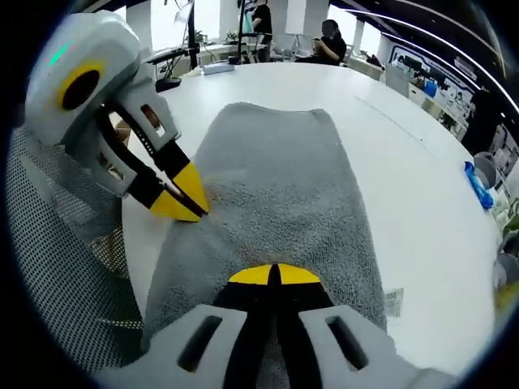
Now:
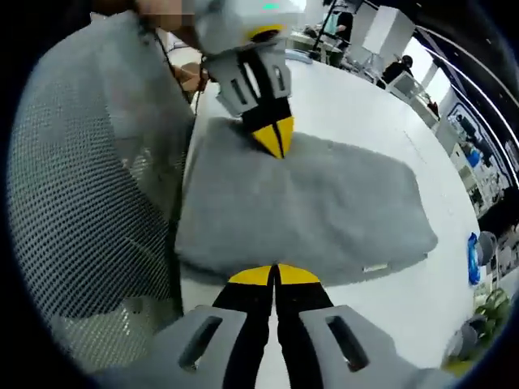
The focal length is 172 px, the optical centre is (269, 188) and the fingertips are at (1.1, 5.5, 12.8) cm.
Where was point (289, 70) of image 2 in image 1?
[164, 102]
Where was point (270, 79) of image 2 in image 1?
[141, 128]
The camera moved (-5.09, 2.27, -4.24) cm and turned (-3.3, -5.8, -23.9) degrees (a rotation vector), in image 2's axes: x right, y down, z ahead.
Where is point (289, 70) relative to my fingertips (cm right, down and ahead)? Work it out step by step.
Same point in image 1: (164, 102)
Lens distortion: too large to triangulate
Estimated depth ≈ 14.6 cm
Right of the camera ≈ 2.1 cm
Down from the camera ≈ -12.2 cm
Offset = (right, down, depth) − fingertips = (2.1, -12.2, 14.6) − (1.1, 5.5, 12.8) = (1.0, -17.7, 1.8) cm
Between the fingers? no
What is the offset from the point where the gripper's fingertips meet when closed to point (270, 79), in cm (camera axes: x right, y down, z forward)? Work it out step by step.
Same point in image 1: (141, 128)
Lens distortion: too large to triangulate
Estimated depth ≈ 14.4 cm
Right of the camera ≈ 0.1 cm
Down from the camera ≈ -10.7 cm
Offset = (right, down, depth) − fingertips = (0.1, -10.7, 14.4) − (1.1, 5.5, 12.8) = (-1.0, -16.2, 1.6) cm
Between the fingers? no
